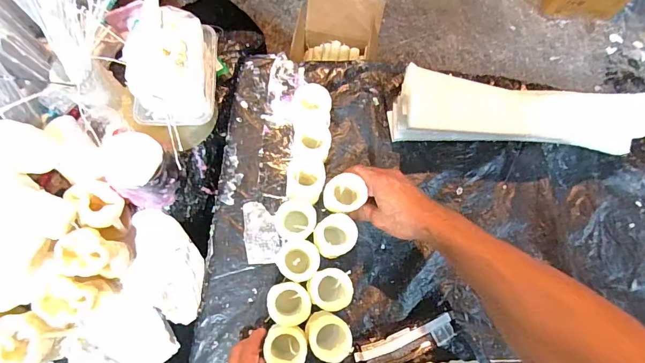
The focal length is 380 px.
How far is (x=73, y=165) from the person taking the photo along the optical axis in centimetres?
55.3

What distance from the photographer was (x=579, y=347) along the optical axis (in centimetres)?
31.1

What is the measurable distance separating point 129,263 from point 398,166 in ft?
1.482

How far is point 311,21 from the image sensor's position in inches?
52.65

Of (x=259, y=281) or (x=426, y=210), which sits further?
(x=259, y=281)

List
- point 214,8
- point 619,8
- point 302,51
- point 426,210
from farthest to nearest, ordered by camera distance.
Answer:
point 619,8 > point 302,51 > point 214,8 > point 426,210

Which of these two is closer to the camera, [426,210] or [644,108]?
[426,210]

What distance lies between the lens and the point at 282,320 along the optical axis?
467 mm

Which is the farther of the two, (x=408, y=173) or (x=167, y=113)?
(x=408, y=173)

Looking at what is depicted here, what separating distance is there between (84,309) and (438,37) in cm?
161.9

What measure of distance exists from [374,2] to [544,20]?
0.965 metres

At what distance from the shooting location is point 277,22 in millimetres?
1637

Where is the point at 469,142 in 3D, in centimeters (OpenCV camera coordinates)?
(25.3, -6.7, 64.9)

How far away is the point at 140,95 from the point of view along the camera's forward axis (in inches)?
21.36

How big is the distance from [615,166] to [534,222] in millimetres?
176

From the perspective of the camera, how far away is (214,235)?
1.965 feet

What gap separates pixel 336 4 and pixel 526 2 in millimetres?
1032

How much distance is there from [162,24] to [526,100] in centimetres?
55.4

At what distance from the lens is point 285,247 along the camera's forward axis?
505 mm

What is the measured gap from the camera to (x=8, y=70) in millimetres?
532

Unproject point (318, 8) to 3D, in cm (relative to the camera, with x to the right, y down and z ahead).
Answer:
(-1.4, -59.8, 130.5)

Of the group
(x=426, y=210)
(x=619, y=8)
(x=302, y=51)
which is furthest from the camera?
(x=619, y=8)

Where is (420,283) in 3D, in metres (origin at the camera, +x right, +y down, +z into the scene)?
(0.153, 0.159, 0.586)
